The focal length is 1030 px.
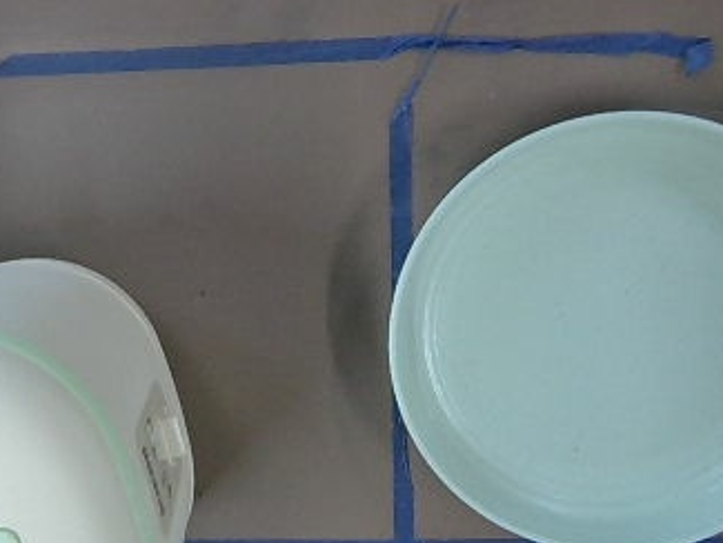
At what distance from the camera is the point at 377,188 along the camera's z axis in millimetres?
466

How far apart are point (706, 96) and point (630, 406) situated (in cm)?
14.1

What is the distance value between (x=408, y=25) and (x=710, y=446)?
0.768 feet

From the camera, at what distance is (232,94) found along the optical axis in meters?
0.454

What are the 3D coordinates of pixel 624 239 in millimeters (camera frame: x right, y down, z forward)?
(114, -14, 466)

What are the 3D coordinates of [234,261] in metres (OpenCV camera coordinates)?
(-0.058, -0.005, 0.471)

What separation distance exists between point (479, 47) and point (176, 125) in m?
0.137

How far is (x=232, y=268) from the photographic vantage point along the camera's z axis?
47.2cm

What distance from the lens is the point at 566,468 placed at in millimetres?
489

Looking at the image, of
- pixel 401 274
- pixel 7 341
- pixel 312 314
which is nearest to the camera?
pixel 7 341

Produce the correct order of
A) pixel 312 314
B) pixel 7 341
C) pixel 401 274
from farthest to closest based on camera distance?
pixel 312 314, pixel 401 274, pixel 7 341

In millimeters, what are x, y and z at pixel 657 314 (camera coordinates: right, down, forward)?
(130, 19, 475)

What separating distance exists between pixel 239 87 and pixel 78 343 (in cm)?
15.2

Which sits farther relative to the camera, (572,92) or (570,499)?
(570,499)

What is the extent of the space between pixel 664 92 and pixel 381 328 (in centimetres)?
16.1

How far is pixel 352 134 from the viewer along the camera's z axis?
0.460 m

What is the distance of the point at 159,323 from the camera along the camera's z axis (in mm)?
477

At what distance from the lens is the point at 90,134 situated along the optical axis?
0.455 m

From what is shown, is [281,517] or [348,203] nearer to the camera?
[348,203]

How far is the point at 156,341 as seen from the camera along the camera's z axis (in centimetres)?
44.8

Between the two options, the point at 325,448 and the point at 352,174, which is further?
the point at 325,448

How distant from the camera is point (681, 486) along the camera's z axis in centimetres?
49.0

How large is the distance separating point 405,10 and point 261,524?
0.826 ft
